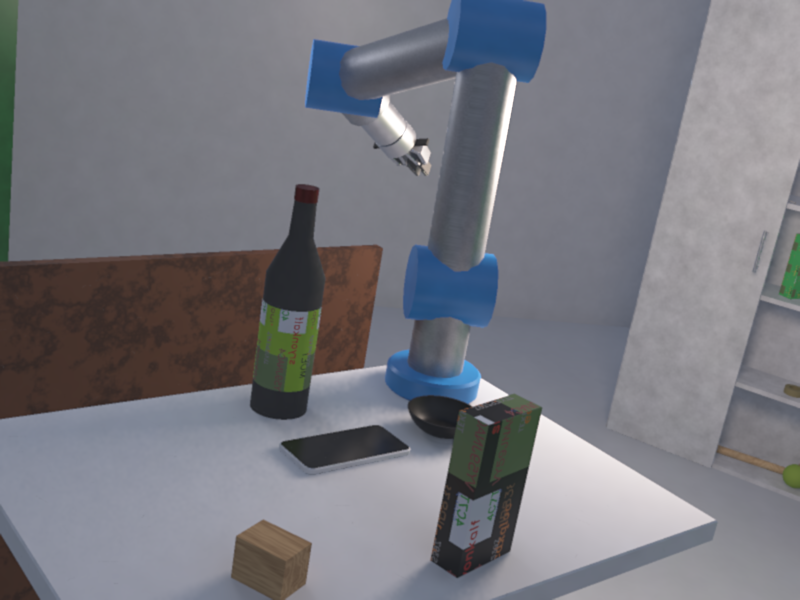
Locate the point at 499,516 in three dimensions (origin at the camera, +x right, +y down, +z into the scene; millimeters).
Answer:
(103, 224, 1032)

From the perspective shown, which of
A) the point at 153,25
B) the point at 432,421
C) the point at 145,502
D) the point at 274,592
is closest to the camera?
the point at 274,592

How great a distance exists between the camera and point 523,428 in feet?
3.305

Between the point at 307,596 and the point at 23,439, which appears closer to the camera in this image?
the point at 307,596

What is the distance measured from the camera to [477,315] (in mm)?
1387

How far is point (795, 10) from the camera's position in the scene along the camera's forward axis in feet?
8.757

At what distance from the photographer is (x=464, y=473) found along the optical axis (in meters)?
0.986

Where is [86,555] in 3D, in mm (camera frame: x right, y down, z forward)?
(-299, 244, 949)

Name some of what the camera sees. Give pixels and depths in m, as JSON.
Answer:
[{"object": "phone", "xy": [343, 449], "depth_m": 1.222}, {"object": "bowl", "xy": [436, 414], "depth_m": 1.364}]

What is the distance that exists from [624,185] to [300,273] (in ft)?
9.853

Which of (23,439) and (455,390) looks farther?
(455,390)

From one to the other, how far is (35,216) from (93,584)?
2.931m

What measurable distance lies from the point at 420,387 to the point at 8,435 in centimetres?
54.3

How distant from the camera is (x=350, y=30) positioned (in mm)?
3596

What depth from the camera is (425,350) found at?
1.414m

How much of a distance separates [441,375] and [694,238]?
173.4 centimetres

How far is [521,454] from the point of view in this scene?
102.2 centimetres

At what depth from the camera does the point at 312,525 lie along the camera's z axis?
1.063 m
